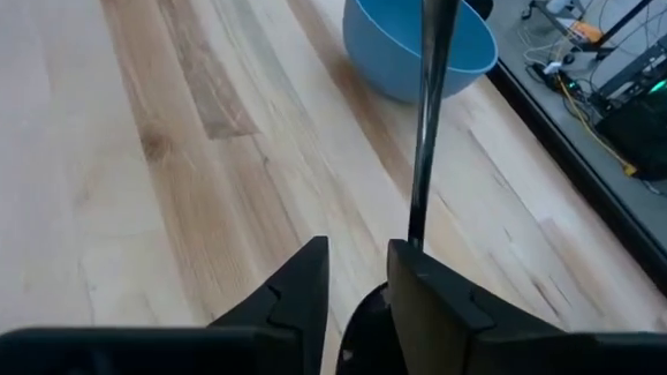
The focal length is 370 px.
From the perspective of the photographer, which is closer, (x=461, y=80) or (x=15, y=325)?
(x=15, y=325)

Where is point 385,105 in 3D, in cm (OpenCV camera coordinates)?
(5.0, -7.9, 36.3)

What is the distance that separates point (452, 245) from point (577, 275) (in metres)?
0.131

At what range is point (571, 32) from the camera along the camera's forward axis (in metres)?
2.994

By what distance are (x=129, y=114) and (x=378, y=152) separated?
0.632 feet

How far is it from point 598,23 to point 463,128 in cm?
360.8

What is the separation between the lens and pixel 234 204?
246 mm

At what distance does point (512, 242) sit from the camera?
0.325 m

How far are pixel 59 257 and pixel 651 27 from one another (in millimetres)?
3857

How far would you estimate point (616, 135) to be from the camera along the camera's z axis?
2.499 meters

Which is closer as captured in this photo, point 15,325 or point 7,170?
point 15,325

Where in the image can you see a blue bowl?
(417, 43)

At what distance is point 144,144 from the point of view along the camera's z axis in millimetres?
245

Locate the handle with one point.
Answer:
[427, 119]

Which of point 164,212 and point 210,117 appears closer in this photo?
point 164,212

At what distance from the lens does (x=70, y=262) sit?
19.2 cm

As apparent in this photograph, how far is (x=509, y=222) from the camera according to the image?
0.338 m

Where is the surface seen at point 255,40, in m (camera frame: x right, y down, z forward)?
(-0.073, -0.135, 0.345)

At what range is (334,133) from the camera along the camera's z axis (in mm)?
317
